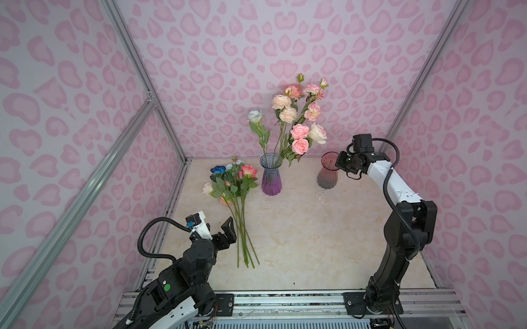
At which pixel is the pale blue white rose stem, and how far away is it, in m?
(254, 117), 0.849 m
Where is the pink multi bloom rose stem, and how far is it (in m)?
(311, 111), 0.767 m
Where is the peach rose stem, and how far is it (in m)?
(282, 105), 0.786 m
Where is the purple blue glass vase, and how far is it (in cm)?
(271, 162), 96.1 cm
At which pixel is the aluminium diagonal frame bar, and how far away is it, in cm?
(115, 150), 71.6 cm
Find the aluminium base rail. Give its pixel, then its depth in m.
(264, 305), 0.765 m
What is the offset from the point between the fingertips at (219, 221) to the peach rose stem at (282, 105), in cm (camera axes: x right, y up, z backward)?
22.1, 42.6, -7.5
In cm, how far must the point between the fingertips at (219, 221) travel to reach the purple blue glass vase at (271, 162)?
37.9
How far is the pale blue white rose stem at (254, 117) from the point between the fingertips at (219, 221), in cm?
43.5
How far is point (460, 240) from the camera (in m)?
0.754
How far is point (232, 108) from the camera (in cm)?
102.5
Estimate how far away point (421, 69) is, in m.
0.876
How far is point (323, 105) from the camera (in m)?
1.017
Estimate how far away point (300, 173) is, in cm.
117.3
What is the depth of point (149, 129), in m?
0.949
